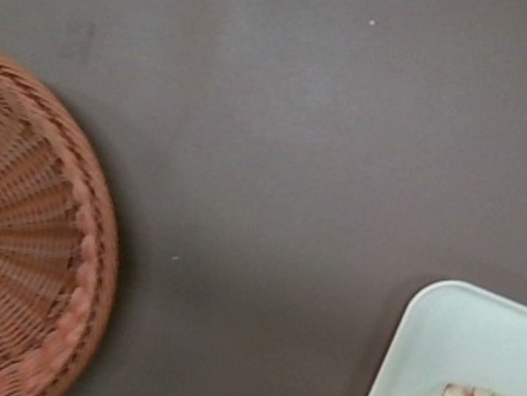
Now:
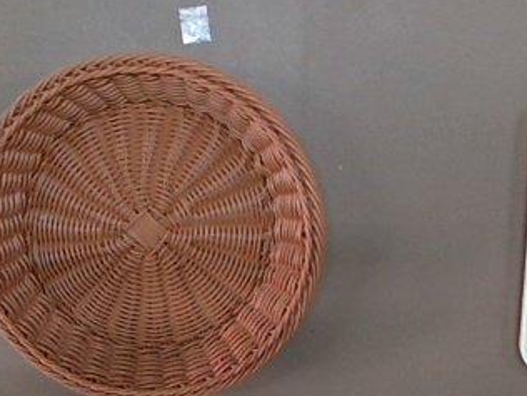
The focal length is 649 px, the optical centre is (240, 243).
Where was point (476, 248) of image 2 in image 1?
out of view
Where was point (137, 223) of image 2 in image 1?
out of view
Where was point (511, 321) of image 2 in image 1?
out of view
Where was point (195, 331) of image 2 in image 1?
out of view
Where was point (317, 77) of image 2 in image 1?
[185, 149]
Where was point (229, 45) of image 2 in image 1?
[103, 77]
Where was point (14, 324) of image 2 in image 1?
out of view
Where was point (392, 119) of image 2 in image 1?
[252, 228]
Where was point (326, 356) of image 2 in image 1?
out of view
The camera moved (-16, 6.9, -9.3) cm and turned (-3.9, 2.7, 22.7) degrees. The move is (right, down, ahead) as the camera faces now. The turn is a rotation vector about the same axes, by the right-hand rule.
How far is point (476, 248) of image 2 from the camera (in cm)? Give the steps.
Same point in image 1: out of view, so can't triangulate
Estimated depth: about 59.8 cm
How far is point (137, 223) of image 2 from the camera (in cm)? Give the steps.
Same point in image 1: out of view, so can't triangulate
Estimated depth: about 57.2 cm
